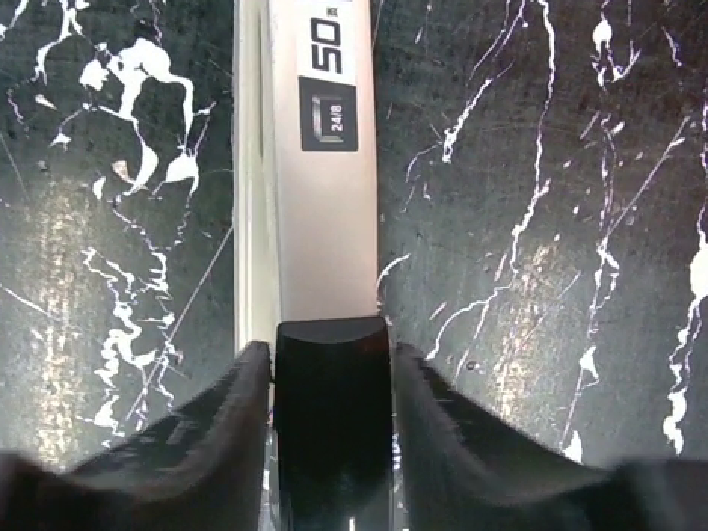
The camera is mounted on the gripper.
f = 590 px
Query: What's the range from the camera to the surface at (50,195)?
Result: About 16.7 cm.
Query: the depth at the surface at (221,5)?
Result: About 16.4 cm.
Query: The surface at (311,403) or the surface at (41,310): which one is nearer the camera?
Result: The surface at (311,403).
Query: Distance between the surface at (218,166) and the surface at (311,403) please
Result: About 7.8 cm.
